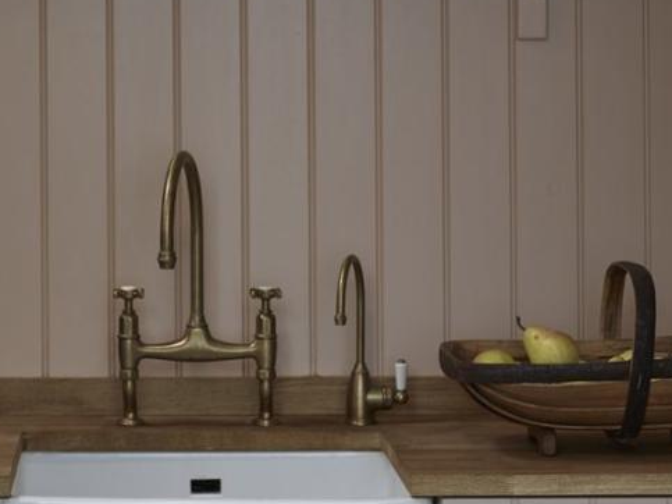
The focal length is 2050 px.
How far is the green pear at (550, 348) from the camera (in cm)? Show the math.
Endpoints: (522, 345), (577, 345)
True span ≈ 7.8 cm
Apparent span = 577 − 522 = 55 px
Depth = focal length × true span ÷ apparent span = 2050 × 7.8 ÷ 55 = 290.7 cm
